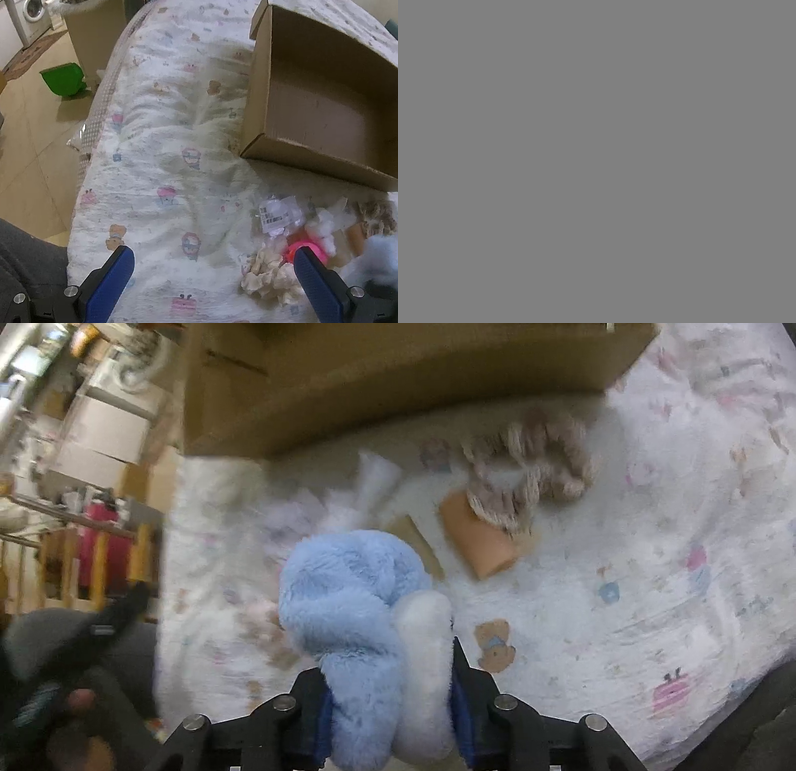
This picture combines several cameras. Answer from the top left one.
Relative to the camera, the tagged plastic bag at (278, 219) sits at a depth of 20.6 cm.
In camera coordinates, point (173, 210) has a depth of 21.4 cm.
In camera coordinates, the cream scrunchie at (267, 280) has a depth of 15.4 cm.
